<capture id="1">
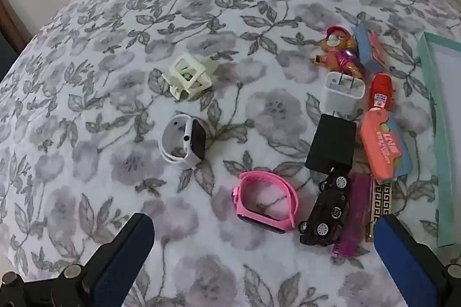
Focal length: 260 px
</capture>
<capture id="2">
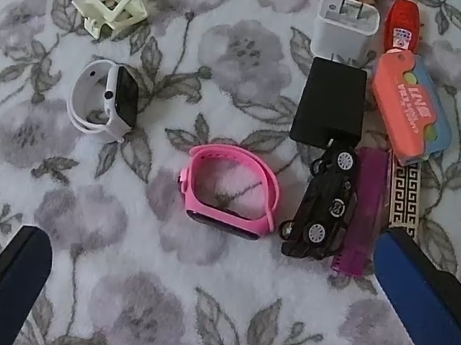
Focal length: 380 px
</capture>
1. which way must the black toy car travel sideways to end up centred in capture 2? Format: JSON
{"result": "left"}
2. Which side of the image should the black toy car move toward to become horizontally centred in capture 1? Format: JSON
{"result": "left"}
